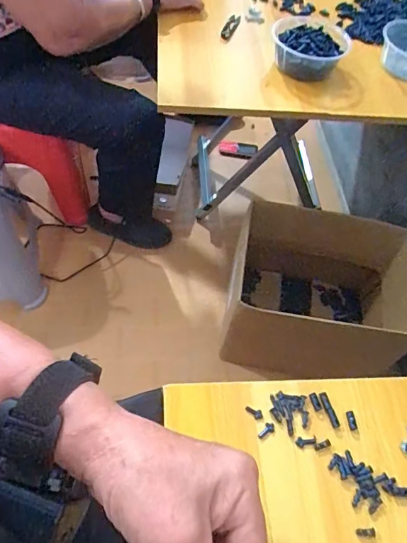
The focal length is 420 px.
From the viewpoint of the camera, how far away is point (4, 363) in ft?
0.788

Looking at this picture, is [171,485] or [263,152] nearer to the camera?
[171,485]

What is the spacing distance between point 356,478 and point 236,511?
24.3 cm

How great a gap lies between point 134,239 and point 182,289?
216 millimetres

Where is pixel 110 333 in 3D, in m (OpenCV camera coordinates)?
(-0.229, 0.153, 1.042)

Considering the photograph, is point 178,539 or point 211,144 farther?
point 211,144

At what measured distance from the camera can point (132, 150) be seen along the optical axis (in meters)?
1.040

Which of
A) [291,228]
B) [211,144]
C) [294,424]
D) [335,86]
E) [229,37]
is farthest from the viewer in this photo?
[211,144]

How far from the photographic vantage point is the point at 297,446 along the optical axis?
1.386 feet

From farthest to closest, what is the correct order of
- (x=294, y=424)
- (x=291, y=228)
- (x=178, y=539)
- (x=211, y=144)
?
(x=211, y=144) > (x=291, y=228) > (x=294, y=424) > (x=178, y=539)

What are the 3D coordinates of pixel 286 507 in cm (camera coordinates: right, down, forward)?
(7.7, 21.9, 39.3)

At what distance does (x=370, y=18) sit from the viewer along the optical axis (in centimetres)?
93.0

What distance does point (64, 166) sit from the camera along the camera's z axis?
41.17 inches

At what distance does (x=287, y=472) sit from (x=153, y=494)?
0.244 meters

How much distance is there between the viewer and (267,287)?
1114 mm

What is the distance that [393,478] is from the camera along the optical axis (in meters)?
0.411

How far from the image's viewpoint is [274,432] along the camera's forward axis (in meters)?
0.427

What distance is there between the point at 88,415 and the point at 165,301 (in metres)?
0.841

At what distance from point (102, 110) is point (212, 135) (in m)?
0.475

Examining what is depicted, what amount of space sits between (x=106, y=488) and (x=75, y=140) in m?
0.926

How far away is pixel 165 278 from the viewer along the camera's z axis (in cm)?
110.9

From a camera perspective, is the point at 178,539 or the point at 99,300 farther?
the point at 99,300

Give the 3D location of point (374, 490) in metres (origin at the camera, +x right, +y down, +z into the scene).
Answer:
(0.162, 0.208, 0.404)
